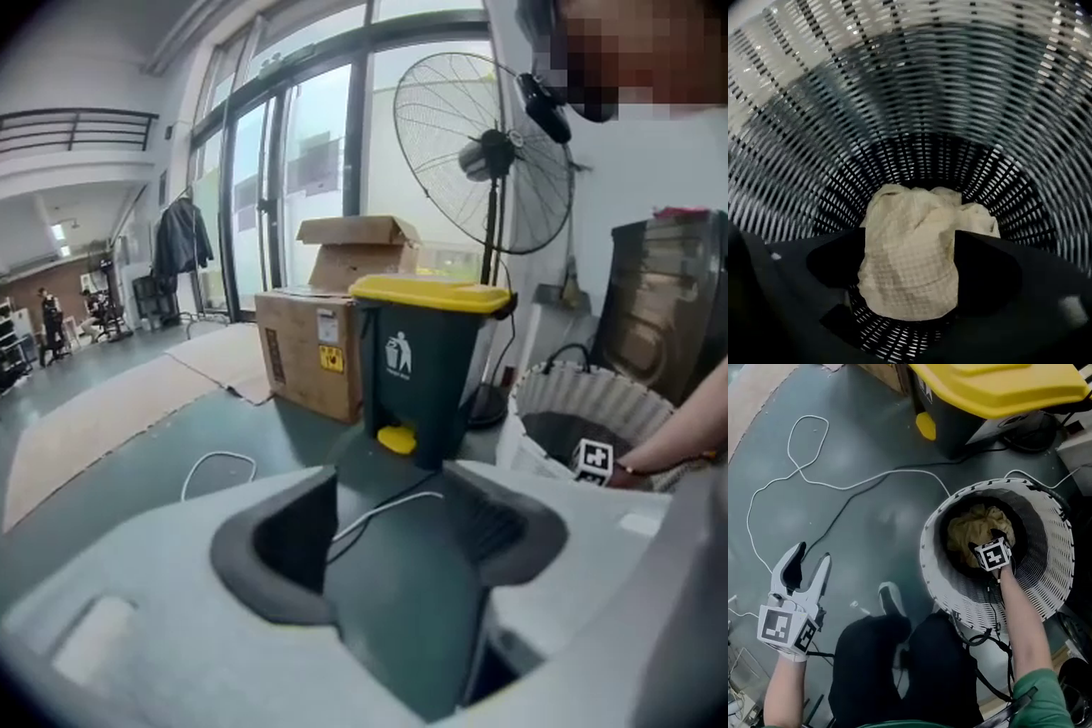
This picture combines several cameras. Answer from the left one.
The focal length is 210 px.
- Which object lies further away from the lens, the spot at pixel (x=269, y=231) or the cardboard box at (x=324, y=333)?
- The spot at pixel (x=269, y=231) is further.
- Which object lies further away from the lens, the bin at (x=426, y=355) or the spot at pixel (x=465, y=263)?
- The spot at pixel (x=465, y=263) is further.
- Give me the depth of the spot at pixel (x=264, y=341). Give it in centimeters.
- Around 86.2 cm.
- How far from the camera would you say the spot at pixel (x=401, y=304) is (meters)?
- Roughly 0.446 m from the viewpoint.
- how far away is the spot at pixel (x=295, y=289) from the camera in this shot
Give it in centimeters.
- That's 90.1 cm.
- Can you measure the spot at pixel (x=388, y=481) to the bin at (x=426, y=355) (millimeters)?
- Approximately 380 mm.
